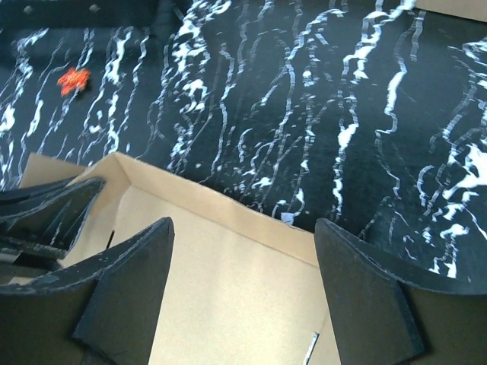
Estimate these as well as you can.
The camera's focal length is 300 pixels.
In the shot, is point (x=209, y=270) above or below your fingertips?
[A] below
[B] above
[A]
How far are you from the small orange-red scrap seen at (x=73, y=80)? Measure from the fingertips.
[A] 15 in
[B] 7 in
[A]
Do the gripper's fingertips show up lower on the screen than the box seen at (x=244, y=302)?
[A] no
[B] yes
[A]
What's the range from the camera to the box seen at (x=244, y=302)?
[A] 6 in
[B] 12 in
[B]
